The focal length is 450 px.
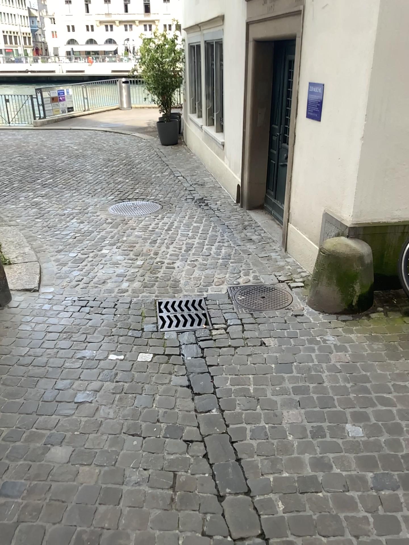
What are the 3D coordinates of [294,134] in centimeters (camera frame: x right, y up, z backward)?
(79, 116, -397)

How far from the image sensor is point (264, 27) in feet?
14.4

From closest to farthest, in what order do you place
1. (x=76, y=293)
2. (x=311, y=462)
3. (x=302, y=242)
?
(x=311, y=462) < (x=76, y=293) < (x=302, y=242)

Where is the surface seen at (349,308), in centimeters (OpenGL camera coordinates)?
(105, -30, -327)

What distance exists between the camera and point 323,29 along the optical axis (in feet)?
11.0

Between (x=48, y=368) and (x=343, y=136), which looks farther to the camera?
(x=343, y=136)

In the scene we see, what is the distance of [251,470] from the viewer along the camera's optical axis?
196 centimetres

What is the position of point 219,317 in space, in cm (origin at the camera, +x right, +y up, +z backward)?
(12, -37, -333)

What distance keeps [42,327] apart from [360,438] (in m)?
2.13

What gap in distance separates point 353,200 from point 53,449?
2508mm

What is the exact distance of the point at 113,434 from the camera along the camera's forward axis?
2.16 m

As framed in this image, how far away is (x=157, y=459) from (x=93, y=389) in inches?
25.4

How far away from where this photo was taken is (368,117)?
2998 millimetres

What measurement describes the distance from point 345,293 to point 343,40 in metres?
1.74

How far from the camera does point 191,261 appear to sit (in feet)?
14.2

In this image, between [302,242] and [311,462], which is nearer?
[311,462]

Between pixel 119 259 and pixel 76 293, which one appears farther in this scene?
pixel 119 259

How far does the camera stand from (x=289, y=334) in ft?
9.96

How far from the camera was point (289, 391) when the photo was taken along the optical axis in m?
2.44

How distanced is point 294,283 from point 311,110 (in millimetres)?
1418

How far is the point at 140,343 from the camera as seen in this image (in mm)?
2973

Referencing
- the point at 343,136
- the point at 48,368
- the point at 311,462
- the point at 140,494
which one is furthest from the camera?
the point at 343,136

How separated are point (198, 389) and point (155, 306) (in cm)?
109
